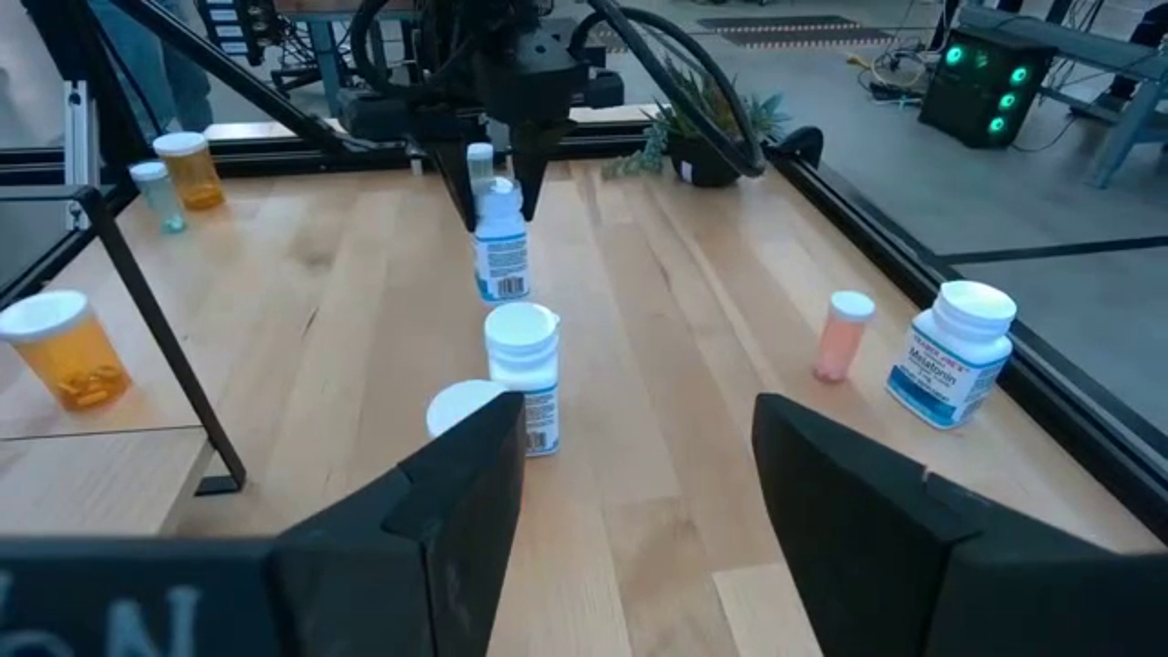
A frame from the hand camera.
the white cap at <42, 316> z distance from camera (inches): 14
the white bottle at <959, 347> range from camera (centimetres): 34
